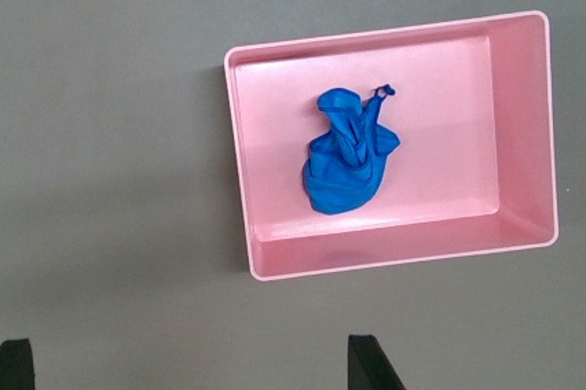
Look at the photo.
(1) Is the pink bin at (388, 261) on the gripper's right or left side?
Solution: Right.
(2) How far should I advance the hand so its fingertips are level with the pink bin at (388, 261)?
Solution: About 14.9 in.
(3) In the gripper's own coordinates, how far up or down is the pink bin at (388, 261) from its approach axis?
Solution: 3.9 in down.
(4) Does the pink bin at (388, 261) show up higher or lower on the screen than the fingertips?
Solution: Higher.
